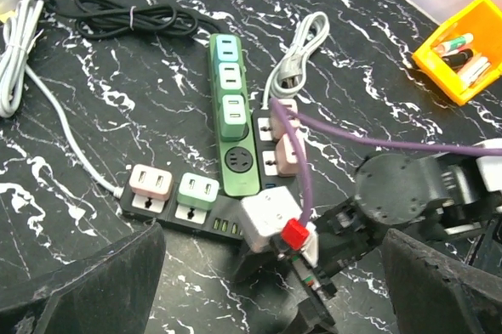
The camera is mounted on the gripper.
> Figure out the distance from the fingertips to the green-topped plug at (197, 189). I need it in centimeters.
26 centimeters
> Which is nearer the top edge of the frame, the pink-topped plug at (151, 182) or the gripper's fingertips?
The pink-topped plug at (151, 182)
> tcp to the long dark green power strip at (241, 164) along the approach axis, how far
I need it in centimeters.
24 centimeters
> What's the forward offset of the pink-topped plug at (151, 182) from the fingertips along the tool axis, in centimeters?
17 centimeters
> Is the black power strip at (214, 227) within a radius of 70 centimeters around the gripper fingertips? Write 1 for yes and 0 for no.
1
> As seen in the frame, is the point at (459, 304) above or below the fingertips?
Below
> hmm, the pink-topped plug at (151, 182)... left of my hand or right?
Left
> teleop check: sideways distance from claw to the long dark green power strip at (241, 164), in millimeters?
41 millimeters left
